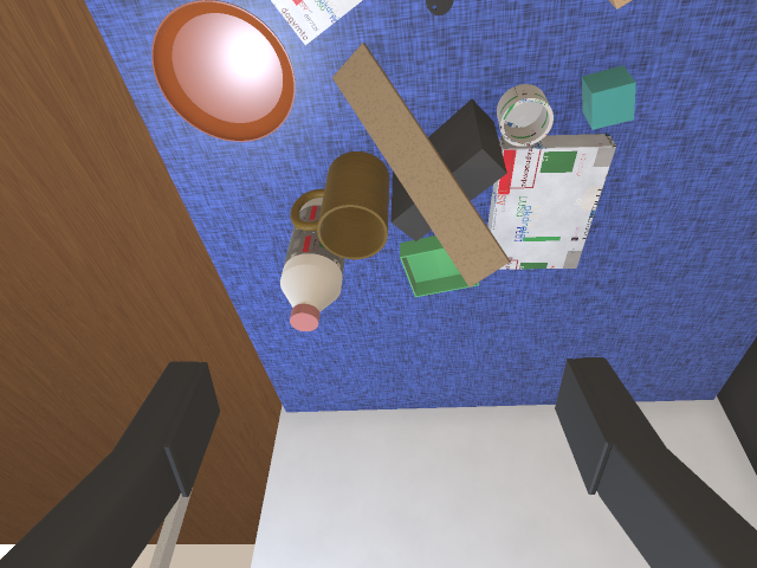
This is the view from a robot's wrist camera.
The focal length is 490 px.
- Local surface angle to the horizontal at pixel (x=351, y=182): 90 deg
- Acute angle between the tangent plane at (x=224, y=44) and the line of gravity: 90 deg
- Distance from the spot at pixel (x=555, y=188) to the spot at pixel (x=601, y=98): 112 mm
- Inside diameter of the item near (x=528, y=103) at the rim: 44 mm
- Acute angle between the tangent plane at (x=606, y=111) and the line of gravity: 90 deg
